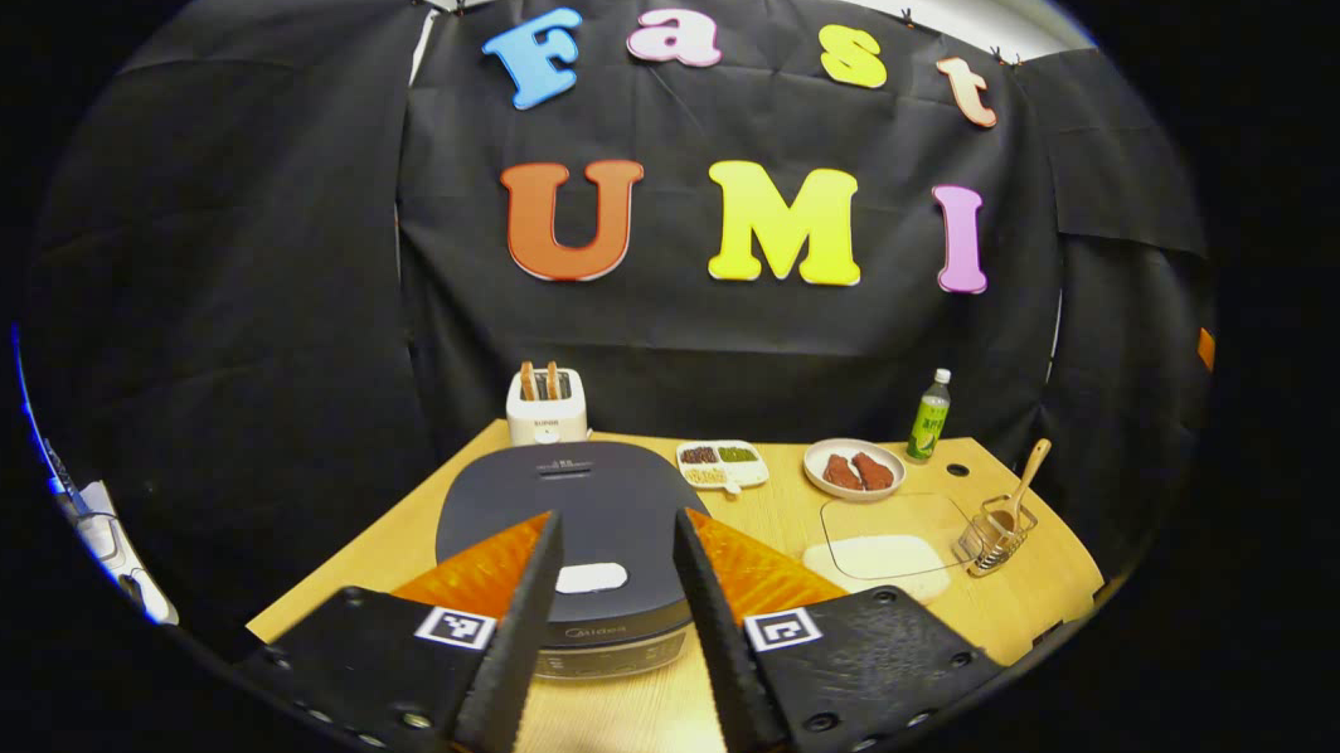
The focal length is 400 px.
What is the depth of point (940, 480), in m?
0.563
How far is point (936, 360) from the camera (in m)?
0.827
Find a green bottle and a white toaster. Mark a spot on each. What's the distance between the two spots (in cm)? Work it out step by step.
Green bottle: at (928, 416), depth ≈ 62.3 cm
White toaster: at (547, 404), depth ≈ 60.6 cm
Gap across the image ≈ 71.9 cm
Depth gap = 62.3 − 60.6 = 1.7 cm
Straight-line distance = √(gap across the image² + depth gap²) = √(71.9² + 1.7²) = 71.9 cm
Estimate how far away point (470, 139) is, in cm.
82.7
